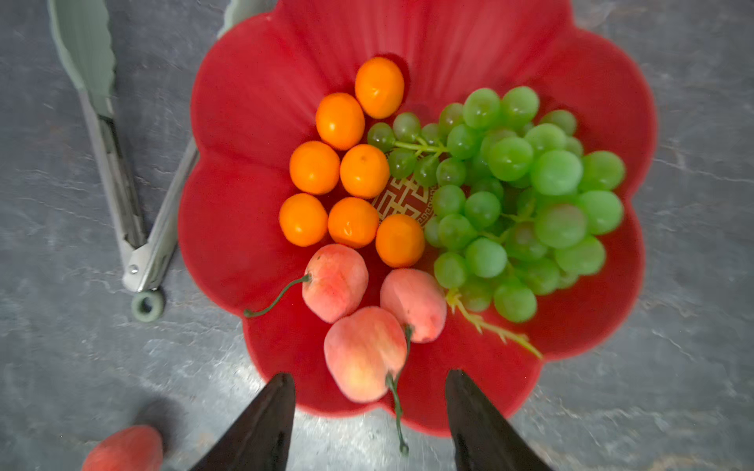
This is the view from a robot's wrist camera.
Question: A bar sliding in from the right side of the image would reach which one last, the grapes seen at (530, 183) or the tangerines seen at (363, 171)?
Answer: the tangerines

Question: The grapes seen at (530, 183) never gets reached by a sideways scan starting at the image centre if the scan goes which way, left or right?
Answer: left

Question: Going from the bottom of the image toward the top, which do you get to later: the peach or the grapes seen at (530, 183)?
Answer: the grapes

